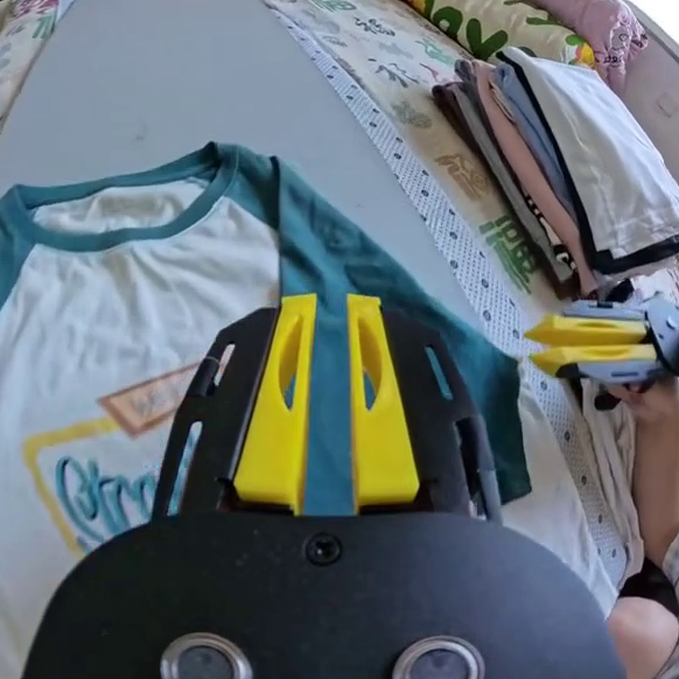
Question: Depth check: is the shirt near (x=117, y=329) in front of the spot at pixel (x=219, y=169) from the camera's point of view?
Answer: Yes.

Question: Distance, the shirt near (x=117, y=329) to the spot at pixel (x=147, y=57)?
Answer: Close to 42.2 centimetres.

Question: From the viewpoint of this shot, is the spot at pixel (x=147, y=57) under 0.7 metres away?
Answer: Yes.

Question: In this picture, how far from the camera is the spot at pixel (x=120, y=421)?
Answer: 18.4 centimetres or so.

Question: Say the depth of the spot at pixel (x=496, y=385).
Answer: 27.7 centimetres.

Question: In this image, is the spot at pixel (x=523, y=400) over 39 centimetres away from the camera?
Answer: No.

